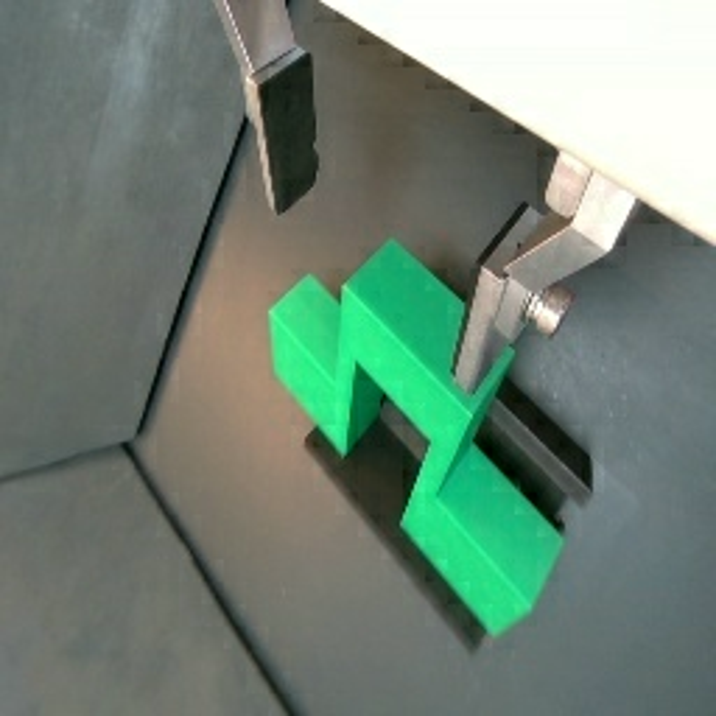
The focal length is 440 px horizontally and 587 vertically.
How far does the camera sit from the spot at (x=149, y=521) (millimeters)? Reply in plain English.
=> That's 357 millimeters.
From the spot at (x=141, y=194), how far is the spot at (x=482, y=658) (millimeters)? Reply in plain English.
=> About 315 millimeters, straight-line.
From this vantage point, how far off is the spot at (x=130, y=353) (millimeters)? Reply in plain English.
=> It's roughly 345 millimeters from the lens.
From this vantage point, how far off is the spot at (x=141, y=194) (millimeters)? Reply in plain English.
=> Around 306 millimeters.
